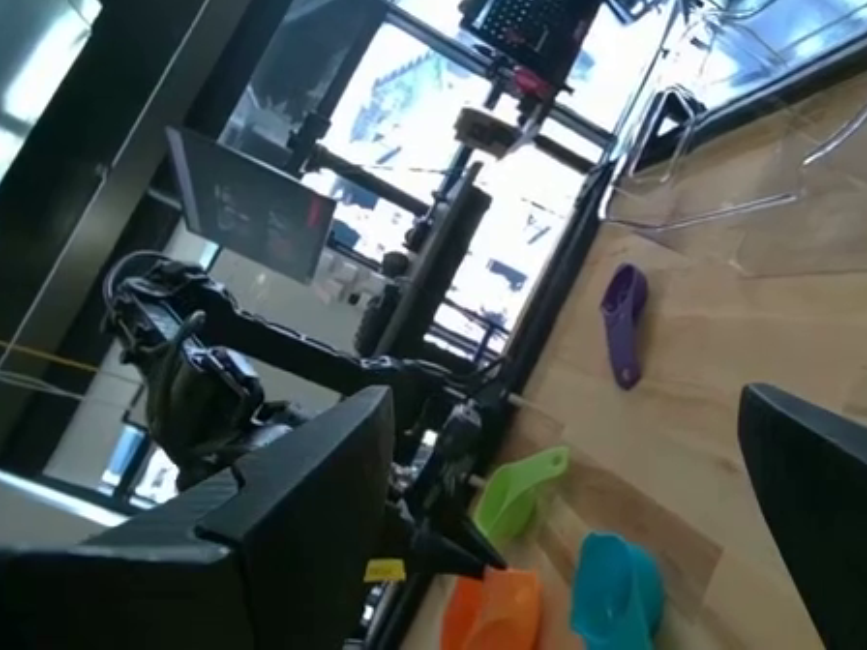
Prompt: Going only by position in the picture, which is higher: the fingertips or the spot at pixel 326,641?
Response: The fingertips.

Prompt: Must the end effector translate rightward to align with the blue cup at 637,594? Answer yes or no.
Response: Yes.

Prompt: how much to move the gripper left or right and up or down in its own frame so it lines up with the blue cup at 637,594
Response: Right 6 cm, down 21 cm.

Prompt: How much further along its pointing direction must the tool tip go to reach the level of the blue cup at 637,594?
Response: Approximately 17 cm.

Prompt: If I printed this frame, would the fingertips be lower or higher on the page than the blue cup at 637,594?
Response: Higher.

